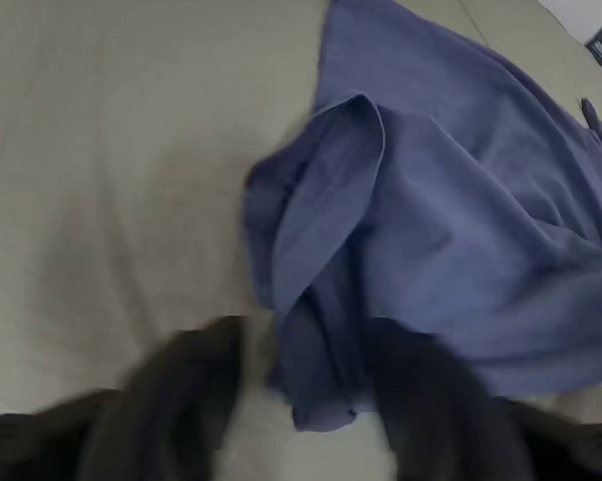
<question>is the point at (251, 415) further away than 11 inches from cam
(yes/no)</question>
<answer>no</answer>
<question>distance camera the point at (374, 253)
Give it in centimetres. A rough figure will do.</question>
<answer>Close to 14 centimetres.</answer>
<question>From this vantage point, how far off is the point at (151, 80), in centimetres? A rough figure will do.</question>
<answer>Its depth is about 15 centimetres.</answer>
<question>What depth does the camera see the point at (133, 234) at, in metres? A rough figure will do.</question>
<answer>It's 0.13 metres away.</answer>
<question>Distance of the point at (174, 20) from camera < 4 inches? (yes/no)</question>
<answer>no</answer>
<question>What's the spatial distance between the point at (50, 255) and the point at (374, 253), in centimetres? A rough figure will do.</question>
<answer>Around 14 centimetres.</answer>
